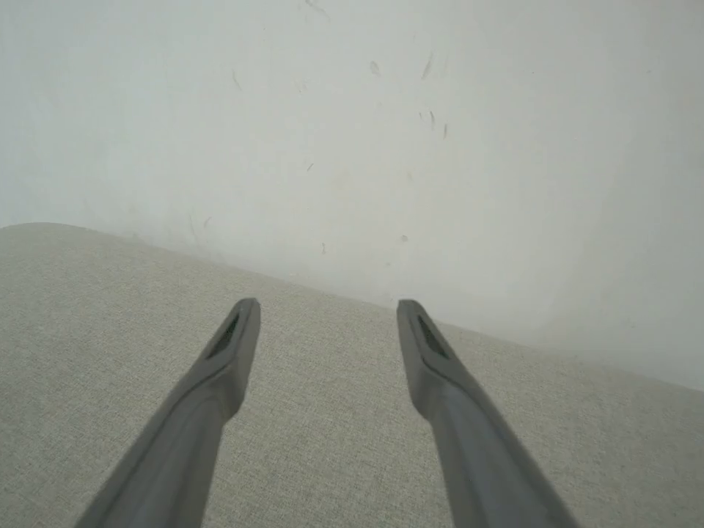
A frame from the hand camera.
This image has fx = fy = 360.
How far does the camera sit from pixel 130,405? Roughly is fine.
Estimated at 26 centimeters.
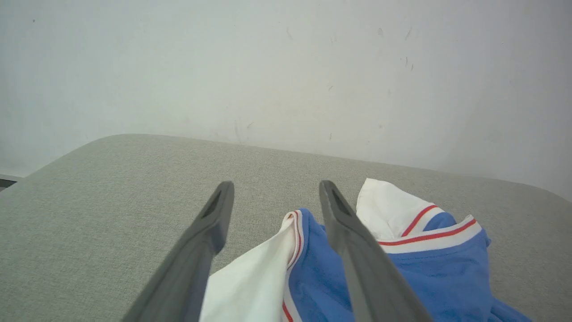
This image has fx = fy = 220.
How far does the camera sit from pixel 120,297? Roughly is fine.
Estimated at 18 centimeters.
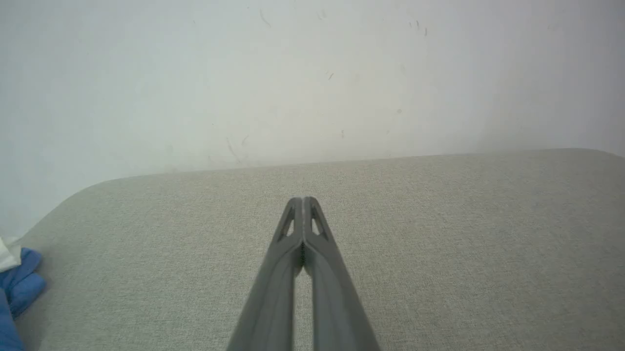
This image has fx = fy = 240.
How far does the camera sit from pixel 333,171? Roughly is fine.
Estimated at 40 centimeters.
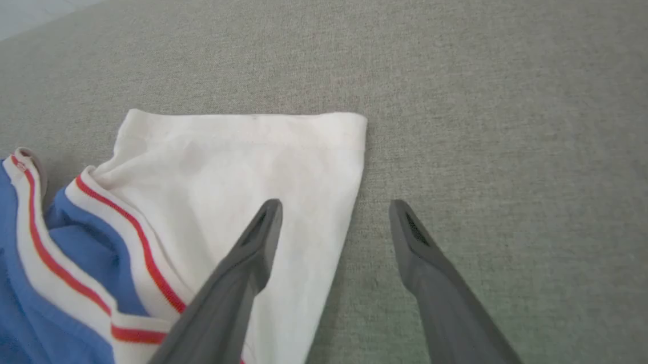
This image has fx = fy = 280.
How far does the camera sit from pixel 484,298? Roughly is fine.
Estimated at 10 centimeters.
